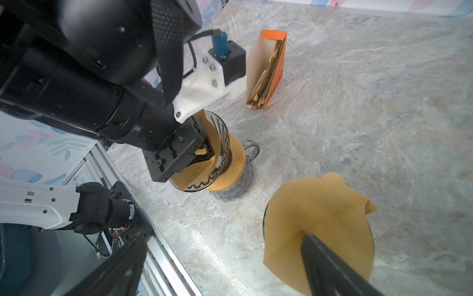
With x right, y down, z forward as the camera axes, give the position of the brown paper coffee filter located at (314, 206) relative to the gripper's fingertips in cm.
[9.0, 0.3, 6.8]

